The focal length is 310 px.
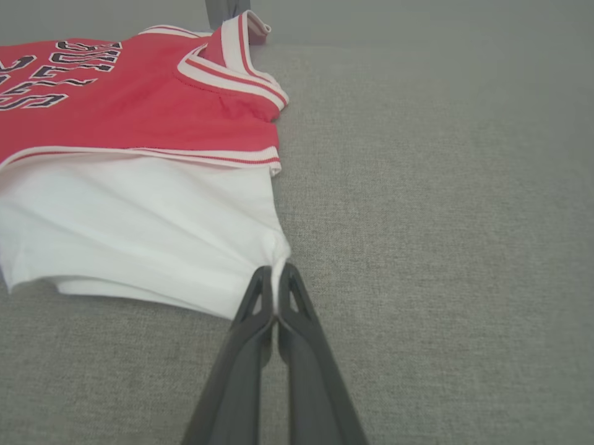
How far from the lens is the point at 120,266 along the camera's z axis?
12.7 cm

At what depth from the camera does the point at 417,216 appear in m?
0.180

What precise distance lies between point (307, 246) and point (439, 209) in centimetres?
8.2

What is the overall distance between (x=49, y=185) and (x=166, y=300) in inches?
3.31

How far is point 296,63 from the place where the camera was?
268 mm

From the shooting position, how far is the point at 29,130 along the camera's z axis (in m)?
0.169

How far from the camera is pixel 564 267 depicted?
17.0 centimetres

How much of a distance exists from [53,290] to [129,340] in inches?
1.93

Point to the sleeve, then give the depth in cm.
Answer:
(135, 235), 13.4 cm

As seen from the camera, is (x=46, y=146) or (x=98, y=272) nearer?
(x=98, y=272)

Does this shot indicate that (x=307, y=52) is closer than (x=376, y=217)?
No

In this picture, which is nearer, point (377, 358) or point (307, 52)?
point (377, 358)

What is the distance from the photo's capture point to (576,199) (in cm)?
19.7

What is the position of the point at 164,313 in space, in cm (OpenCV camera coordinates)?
(-6.1, 4.2, 13.4)

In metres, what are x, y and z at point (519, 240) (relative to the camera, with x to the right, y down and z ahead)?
(0.123, 0.010, 0.177)

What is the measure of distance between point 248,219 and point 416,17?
0.537m

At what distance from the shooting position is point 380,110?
0.235 metres

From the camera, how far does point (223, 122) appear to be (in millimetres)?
190
